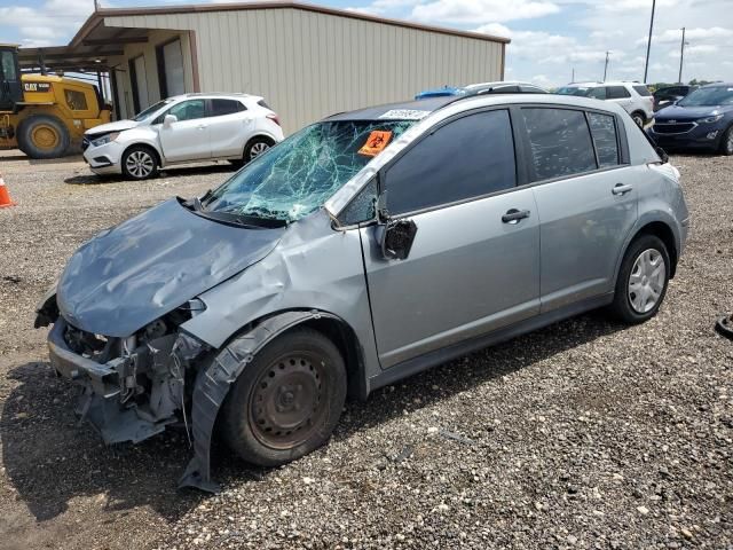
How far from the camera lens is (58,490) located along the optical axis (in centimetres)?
297

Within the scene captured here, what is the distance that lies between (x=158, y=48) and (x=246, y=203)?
19660 millimetres

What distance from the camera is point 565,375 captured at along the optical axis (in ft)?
13.3

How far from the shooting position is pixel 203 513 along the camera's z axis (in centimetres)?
280

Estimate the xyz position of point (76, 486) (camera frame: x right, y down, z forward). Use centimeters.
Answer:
(-138, 100, 300)

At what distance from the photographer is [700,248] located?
701 centimetres

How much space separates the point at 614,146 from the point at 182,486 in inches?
143

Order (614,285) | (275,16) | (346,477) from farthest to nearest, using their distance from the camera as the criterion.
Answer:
(275,16), (614,285), (346,477)

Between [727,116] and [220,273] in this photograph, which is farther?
[727,116]

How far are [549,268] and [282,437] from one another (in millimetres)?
1999

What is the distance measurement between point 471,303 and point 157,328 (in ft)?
5.69

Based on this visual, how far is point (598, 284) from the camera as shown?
4.39 metres

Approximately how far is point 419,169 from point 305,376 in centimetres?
131

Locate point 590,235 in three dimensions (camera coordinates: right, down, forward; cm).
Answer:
(149, -26, 422)

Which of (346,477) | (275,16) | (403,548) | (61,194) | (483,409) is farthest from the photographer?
(275,16)

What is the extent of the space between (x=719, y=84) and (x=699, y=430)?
51.6 feet

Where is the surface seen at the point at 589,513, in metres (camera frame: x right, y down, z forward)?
(0.97, 1.04, 2.76)

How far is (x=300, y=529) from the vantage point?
8.85ft

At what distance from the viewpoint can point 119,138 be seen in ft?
41.2

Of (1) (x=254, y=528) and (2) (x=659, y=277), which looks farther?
(2) (x=659, y=277)

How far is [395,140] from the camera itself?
352 cm

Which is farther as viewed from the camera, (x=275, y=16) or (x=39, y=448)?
(x=275, y=16)

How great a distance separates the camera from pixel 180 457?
3.23 meters
